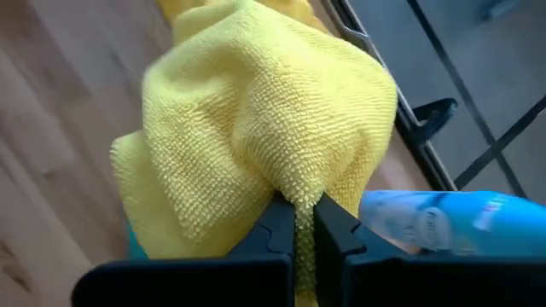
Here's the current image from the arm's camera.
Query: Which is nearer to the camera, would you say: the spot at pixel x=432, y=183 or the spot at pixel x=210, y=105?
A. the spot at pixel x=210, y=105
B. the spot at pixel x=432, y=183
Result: A
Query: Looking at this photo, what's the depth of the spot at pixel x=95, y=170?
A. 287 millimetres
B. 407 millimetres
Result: A
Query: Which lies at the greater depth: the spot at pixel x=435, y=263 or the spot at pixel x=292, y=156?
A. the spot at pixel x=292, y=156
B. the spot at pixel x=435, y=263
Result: A
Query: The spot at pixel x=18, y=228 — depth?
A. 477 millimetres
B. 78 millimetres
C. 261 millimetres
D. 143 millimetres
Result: C
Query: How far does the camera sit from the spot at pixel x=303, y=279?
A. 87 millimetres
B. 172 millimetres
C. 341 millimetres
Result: A
